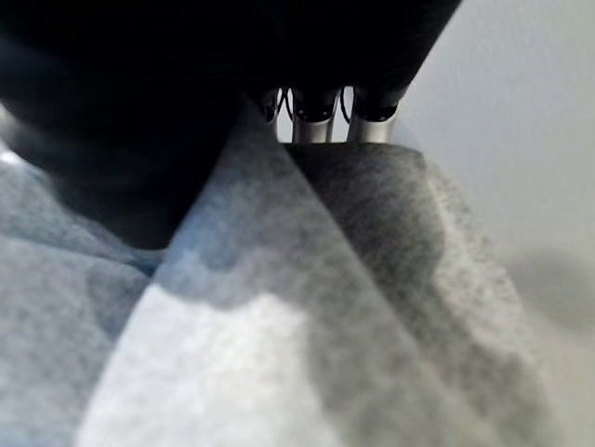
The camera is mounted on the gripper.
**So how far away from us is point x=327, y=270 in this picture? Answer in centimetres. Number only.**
7

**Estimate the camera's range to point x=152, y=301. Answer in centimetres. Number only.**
7

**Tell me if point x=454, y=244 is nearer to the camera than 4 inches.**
yes

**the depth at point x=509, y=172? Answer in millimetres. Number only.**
303

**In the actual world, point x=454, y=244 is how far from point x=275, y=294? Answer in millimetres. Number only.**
52

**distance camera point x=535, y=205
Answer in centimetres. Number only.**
29

